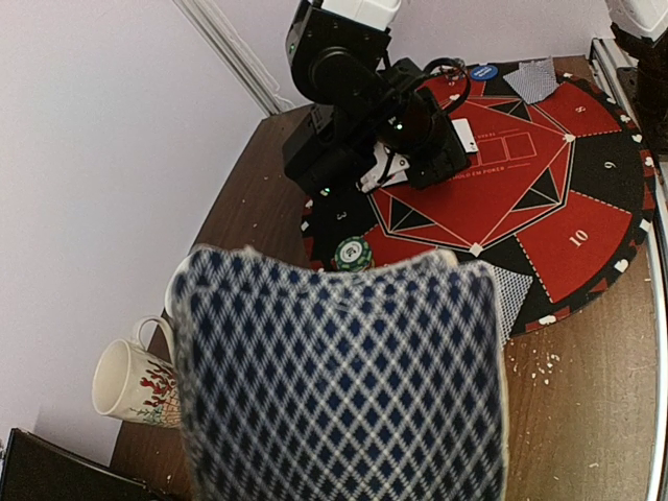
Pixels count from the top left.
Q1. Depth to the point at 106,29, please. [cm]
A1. 45 cm

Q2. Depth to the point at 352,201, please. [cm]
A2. 48 cm

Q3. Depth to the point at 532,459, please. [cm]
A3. 23 cm

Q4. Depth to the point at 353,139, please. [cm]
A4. 27 cm

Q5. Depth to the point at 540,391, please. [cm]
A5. 25 cm

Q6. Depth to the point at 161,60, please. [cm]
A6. 56 cm

